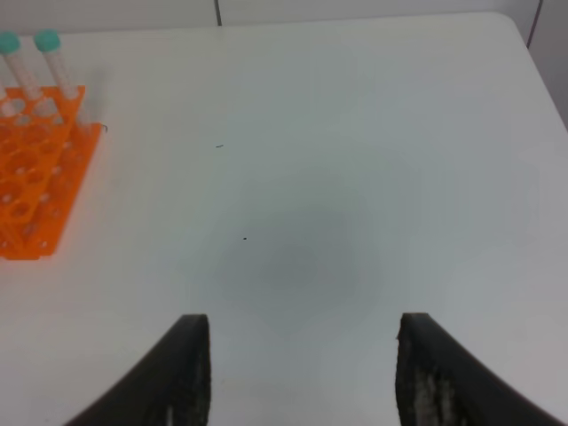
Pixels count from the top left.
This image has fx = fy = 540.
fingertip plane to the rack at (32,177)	13.3 in
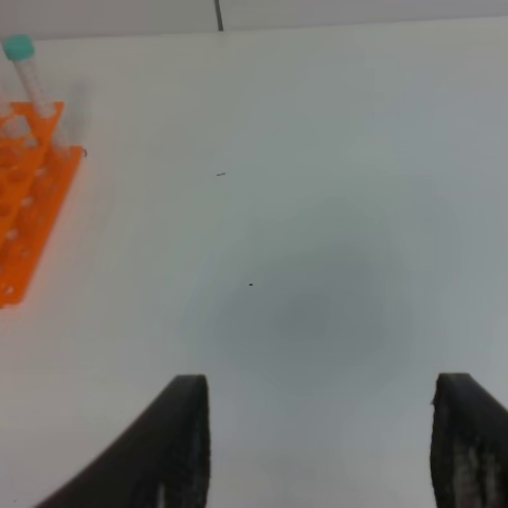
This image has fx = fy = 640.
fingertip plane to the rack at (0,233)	12.4 in
